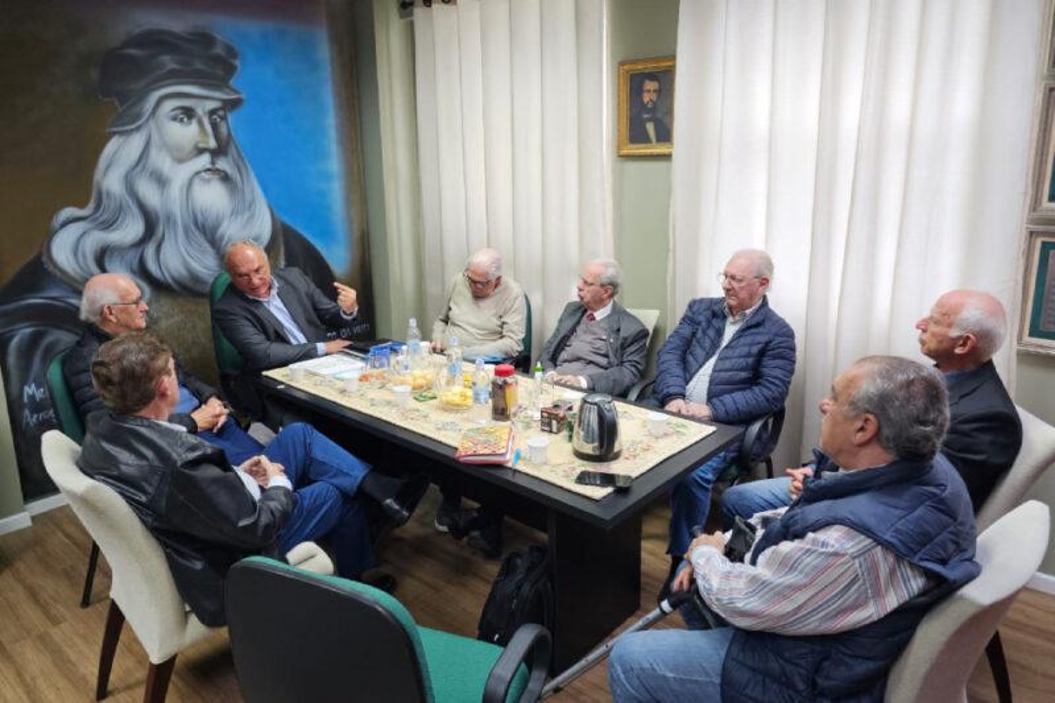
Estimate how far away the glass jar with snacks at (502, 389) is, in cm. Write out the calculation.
Edges: (504, 363), (502, 421)
True size ≈ 19.5 cm
Size in the image = √((504 − 502)² + (421 − 363)²) = 58 px
Focal length ≈ 710 px
Depth = focal length × true size / size in the image = 710 × 19.5 / 58 = 238.7 cm
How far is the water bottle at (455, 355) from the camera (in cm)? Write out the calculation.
Edges: (453, 336), (455, 380)
True size ≈ 17.6 cm
Size in the image = √((455 − 453)² + (380 − 336)²) = 44 px
Depth = focal length × true size / size in the image = 710 × 17.6 / 44 = 284.0 cm
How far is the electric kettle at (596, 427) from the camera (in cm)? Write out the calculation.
Edges: (596, 393), (596, 462)
True size ≈ 19.5 cm
Size in the image = 462 − 393 = 69 px
Depth = focal length × true size / size in the image = 710 × 19.5 / 69 = 200.7 cm
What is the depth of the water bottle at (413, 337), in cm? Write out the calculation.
Edges: (412, 317), (415, 357)
True size ≈ 17.1 cm
Size in the image = √((415 − 412)² + (357 − 317)²) = 40 px
Depth = focal length × true size / size in the image = 710 × 17.1 / 40 = 303.5 cm
